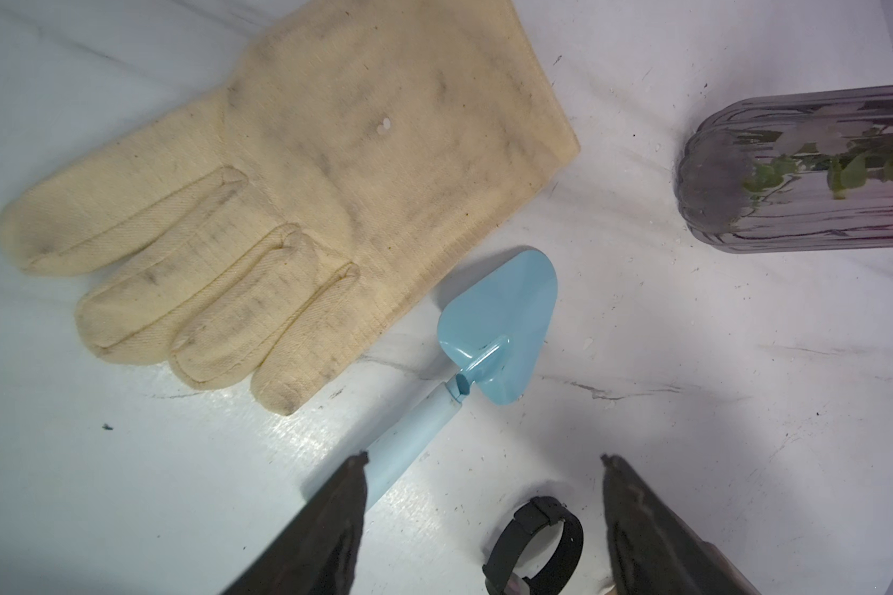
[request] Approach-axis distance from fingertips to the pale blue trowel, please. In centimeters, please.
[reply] 10.6 centimeters
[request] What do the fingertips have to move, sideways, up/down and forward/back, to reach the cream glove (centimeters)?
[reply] Left: 9.1 centimeters, up: 4.0 centimeters, forward: 10.7 centimeters
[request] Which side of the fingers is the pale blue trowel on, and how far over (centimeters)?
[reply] Right: 0.2 centimeters
